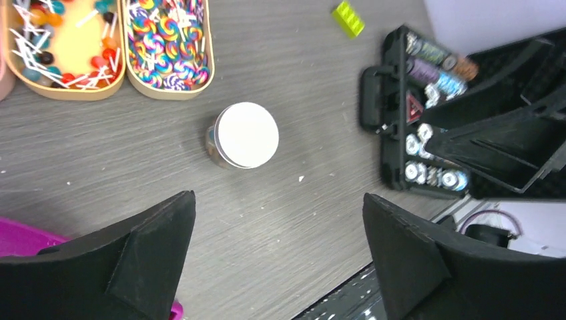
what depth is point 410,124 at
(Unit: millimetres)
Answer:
Roughly 550 millimetres from the viewpoint.
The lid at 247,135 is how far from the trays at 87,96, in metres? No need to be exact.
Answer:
I get 0.18 metres.
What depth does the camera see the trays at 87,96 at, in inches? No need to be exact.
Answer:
It's about 12 inches away.
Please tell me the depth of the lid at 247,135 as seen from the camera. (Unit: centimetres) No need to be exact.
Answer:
The lid at 247,135 sits about 36 centimetres away.
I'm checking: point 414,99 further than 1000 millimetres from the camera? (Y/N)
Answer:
N
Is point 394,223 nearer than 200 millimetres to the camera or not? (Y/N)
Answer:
Y
